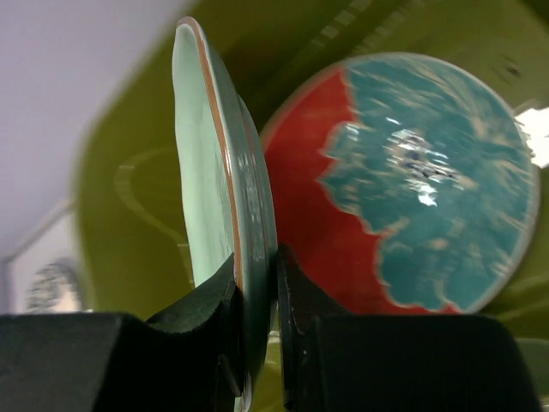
**Question:** How far from the camera would you say the red-teal plate near (x=412, y=197) is? Reply in plain English.
**Answer:** I'd say 9.5 inches.

**Question:** How far from the camera would you say the spot at (x=380, y=127) is? Reply in plain English.
**Answer:** I'd say 9.8 inches.

**Question:** How far from the camera would you say the spot at (x=69, y=82) is? Reply in plain English.
**Answer:** I'd say 16.4 inches.

**Question:** How far from the camera would you say the spot at (x=255, y=202) is? Reply in plain English.
**Answer:** I'd say 4.6 inches.

**Question:** How far from the camera would you say the spot at (x=442, y=222) is? Reply in plain English.
**Answer:** I'd say 9.1 inches.

